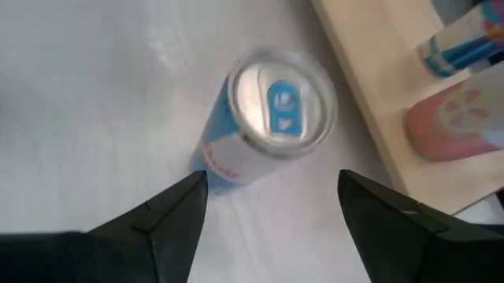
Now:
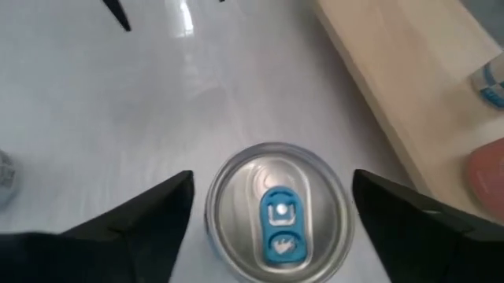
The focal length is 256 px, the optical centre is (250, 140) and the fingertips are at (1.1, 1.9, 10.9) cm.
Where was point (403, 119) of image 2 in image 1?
[365, 74]
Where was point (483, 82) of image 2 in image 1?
[429, 51]
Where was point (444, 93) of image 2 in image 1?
[399, 57]
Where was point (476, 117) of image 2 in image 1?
[419, 82]
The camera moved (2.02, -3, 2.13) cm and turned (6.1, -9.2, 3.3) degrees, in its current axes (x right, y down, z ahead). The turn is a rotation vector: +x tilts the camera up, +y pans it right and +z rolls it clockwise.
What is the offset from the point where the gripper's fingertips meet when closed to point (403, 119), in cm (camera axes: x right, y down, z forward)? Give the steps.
Match in image 1: (365, 74)
Lens distortion: small
With the camera's turn undone = (365, 74) rotated by (-6.1, 9.2, -3.3) degrees = (411, 90)
Parallax in y = 90 − 119 = -29 px
Pixels from centre = 90 − 140 = -50 px
Depth = (focal length × move down − pixels from centre × move ahead) / parallax = (256 × (-3) − (-50) × 2.13) / (-29) = (-768 − (-106.5)) / (-29) = -661.5 / (-29) = 22.8 cm
Right of the camera ≈ 13.8 cm
Down from the camera ≈ -1.9 cm
Offset = (right, down, depth) − fingertips = (13.8, -1.9, 22.8) − (1.1, 1.9, 10.9) = (12.7, -3.8, 11.9) cm
Between the fingers? no
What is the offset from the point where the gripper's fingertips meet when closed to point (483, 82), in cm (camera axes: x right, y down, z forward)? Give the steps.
Match in image 1: (429, 51)
Lens distortion: small, but the parallax is too slight for a reliable depth
Estimated depth ≈ 24.5 cm
Right of the camera ≈ 22.7 cm
Down from the camera ≈ -5.6 cm
Offset = (right, down, depth) − fingertips = (22.7, -5.6, 24.5) − (1.1, 1.9, 10.9) = (21.6, -7.5, 13.6) cm
Between the fingers? no
